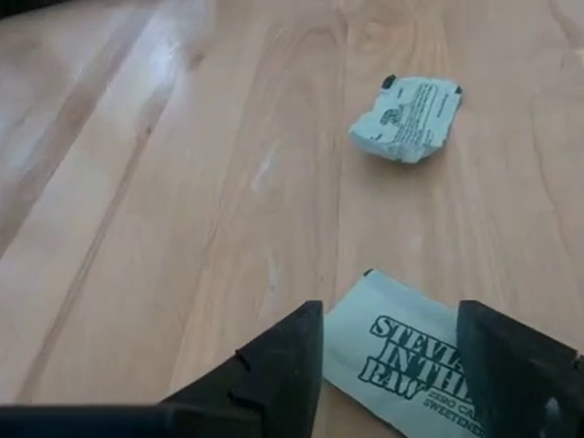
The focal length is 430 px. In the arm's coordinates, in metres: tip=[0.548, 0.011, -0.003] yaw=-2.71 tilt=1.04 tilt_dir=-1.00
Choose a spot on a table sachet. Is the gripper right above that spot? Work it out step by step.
Table sachet: at (419, 375)
Going straight down, the gripper lands at: (394, 333)
Gap right in the picture: about 0.005 m
Gap up in the picture: about -0.012 m
Picture right, in the arm's axes = (cos(yaw), sin(yaw)) = (cos(-2.71), sin(-2.71)) = (-0.908, -0.418)
Picture up, in the arm's axes = (-sin(yaw), cos(yaw)) = (0.418, -0.908)
Move = gap right * picture right + gap up * picture up = 0.005 * (-0.908, -0.418) + (-0.012) * (0.418, -0.908) = (-0.010, 0.009) m
New position = tip + move = (0.548, 0.011) + (-0.010, 0.009) = (0.538, 0.020) m
Distance to move = sqrt((-0.010)^2 + 0.009^2) = 0.013 m
Lined up (within 0.02 m)? 0.013 < 0.02, so yes
